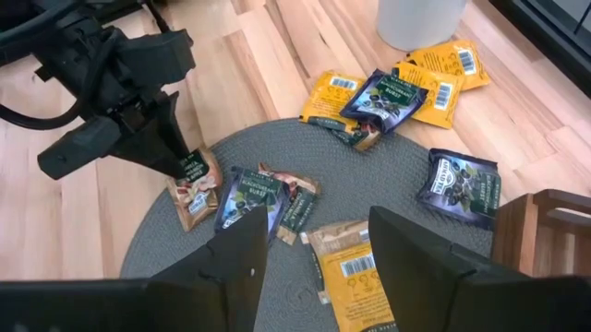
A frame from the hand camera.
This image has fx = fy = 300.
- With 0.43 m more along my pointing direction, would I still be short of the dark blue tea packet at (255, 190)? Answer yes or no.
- No
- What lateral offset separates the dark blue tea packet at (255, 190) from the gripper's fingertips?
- Around 0.049 m to the left.
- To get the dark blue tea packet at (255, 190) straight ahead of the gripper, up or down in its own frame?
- Move the gripper down.
